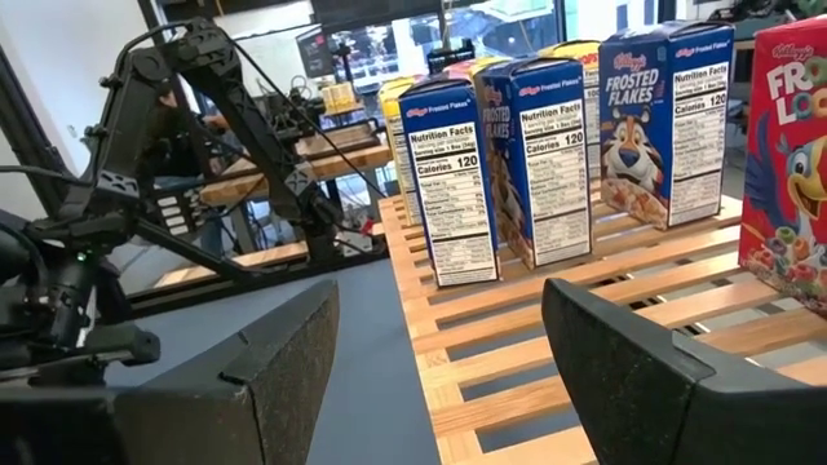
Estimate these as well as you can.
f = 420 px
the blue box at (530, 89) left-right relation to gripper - Right
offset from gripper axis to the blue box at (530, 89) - 0.055 meters right, 0.047 meters up
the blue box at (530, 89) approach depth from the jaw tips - 0.146 meters
